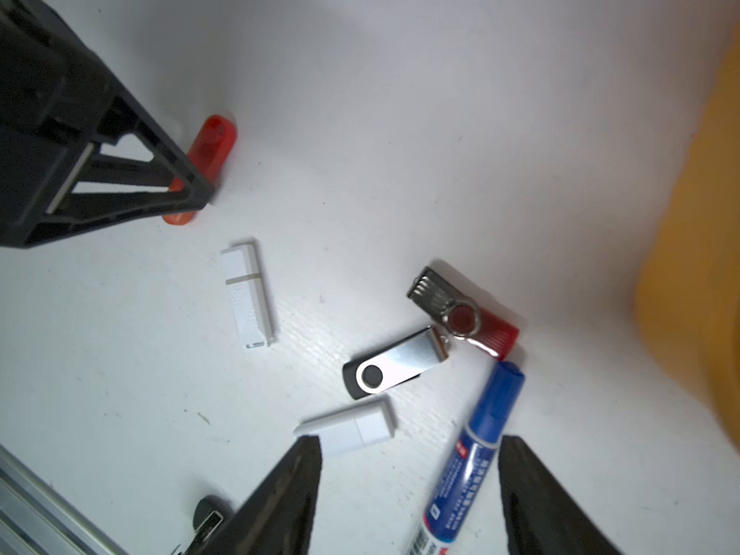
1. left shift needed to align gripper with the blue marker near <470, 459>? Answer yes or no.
No.
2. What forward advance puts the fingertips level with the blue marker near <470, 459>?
0.035 m.
